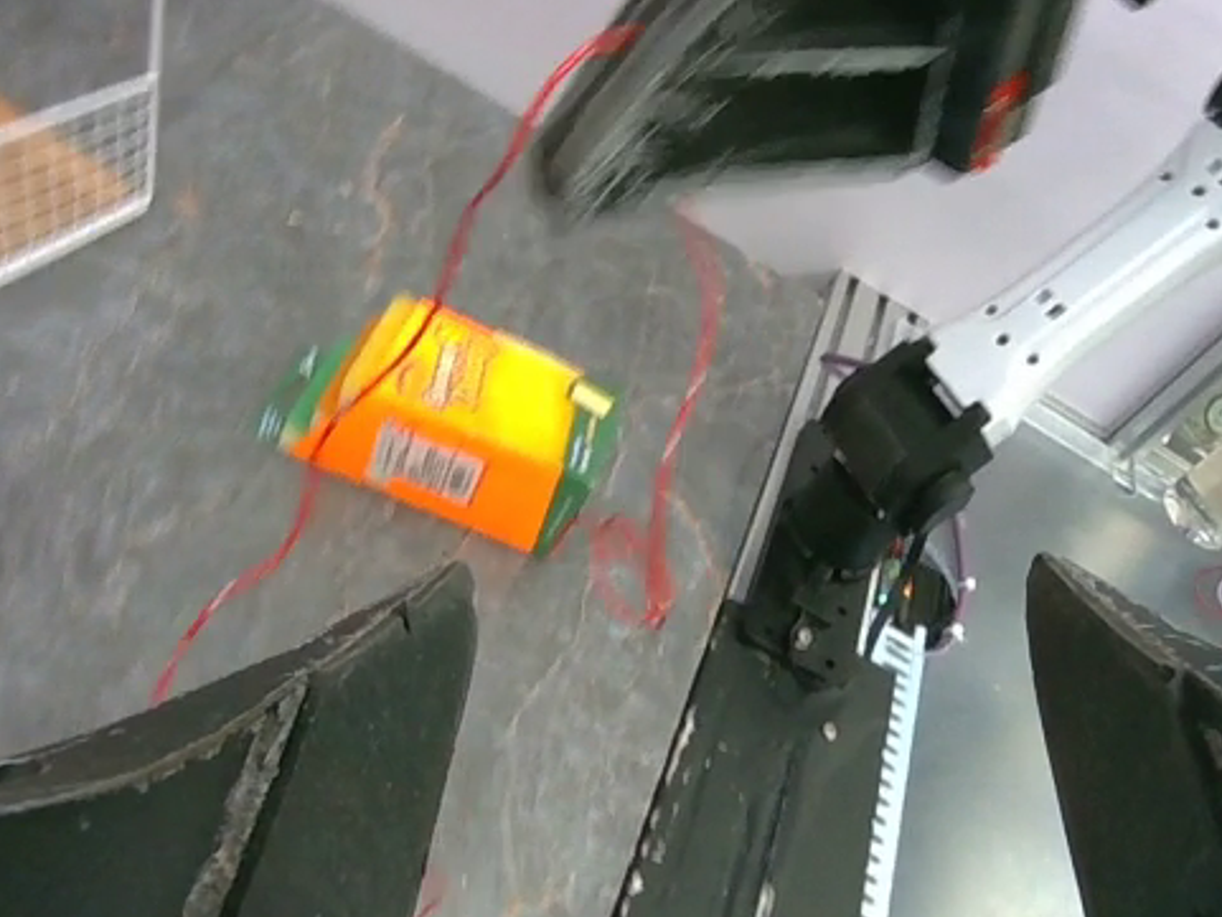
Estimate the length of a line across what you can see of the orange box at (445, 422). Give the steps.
Actual span ≈ 9.5 cm
Opposite edges: (412, 503), (484, 327)
Span in pixels = √((484 - 412)² + (503 - 327)²) = 190 px
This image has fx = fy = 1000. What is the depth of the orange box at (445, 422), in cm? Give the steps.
Depth = focal length · actual span / span in pixels = 1000 · 9.5 / 190 = 50.0 cm
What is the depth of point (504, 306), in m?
0.62
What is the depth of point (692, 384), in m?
0.66
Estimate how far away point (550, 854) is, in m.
0.43
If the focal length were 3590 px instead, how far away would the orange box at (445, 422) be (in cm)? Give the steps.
Depth = focal length · actual span / span in pixels = 3590 · 9.5 / 190 = 179.5 cm
